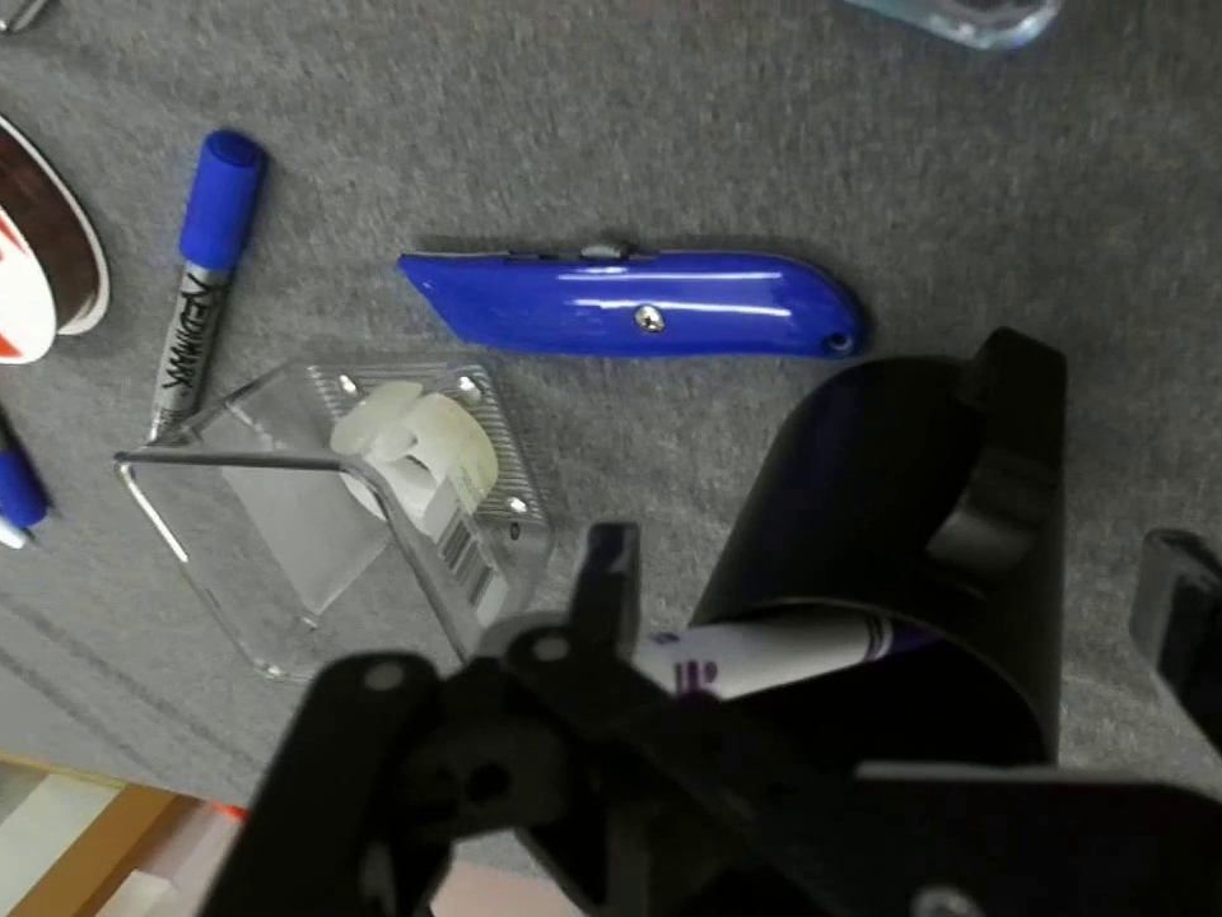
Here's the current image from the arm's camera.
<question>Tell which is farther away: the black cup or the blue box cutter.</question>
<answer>the blue box cutter</answer>
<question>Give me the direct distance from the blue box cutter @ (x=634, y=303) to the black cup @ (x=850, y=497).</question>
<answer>3.6 inches</answer>
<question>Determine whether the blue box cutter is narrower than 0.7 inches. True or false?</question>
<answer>false</answer>
